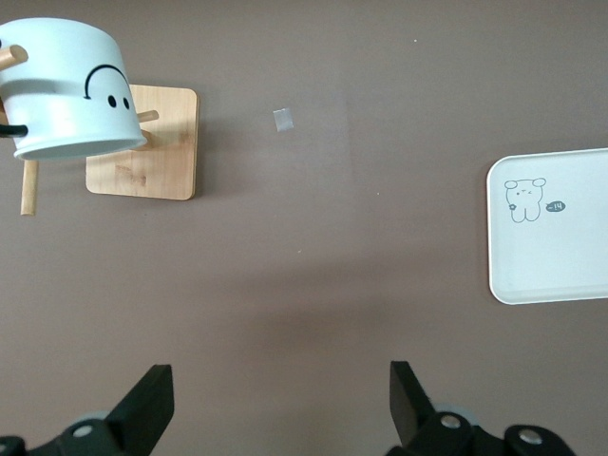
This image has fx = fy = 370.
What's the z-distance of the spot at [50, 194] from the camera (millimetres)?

555 mm

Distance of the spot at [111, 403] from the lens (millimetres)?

590 mm

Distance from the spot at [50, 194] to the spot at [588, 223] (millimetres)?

806 mm

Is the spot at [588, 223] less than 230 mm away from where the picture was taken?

No

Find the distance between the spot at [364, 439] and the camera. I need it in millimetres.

586 mm

